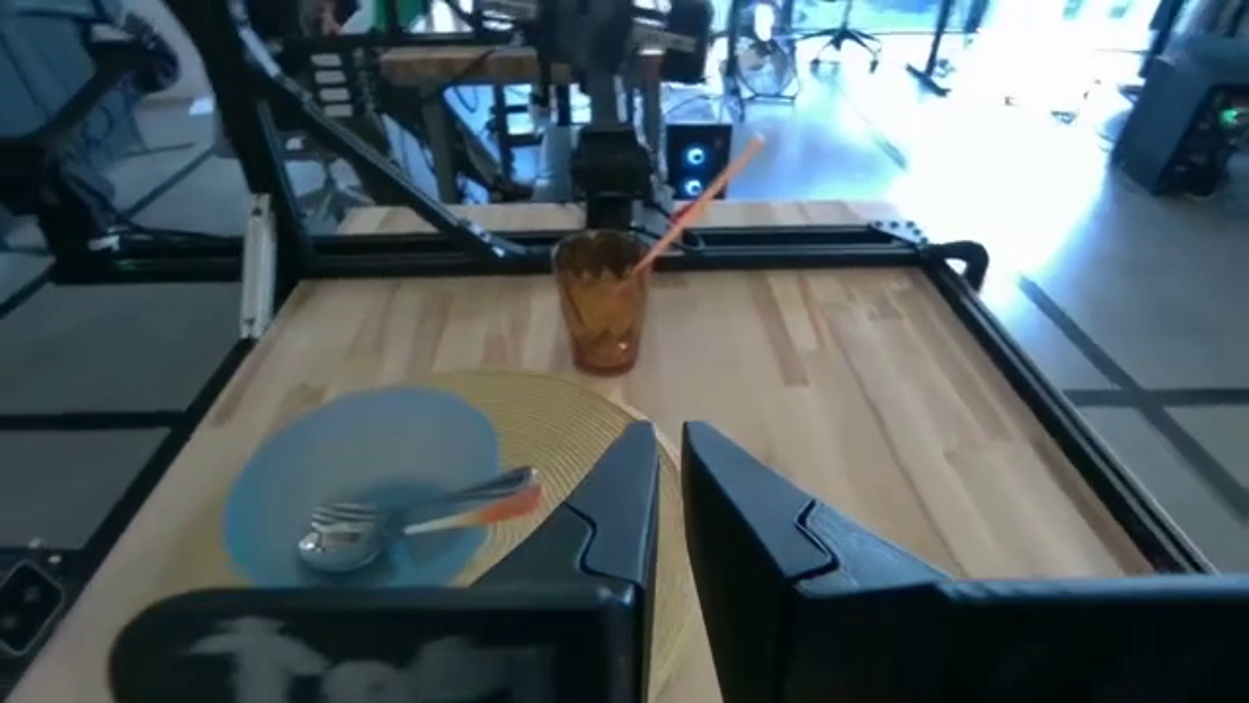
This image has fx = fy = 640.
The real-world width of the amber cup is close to 7.3 centimeters.
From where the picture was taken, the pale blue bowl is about 47.2 centimeters away.
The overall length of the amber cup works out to 12.8 centimeters.
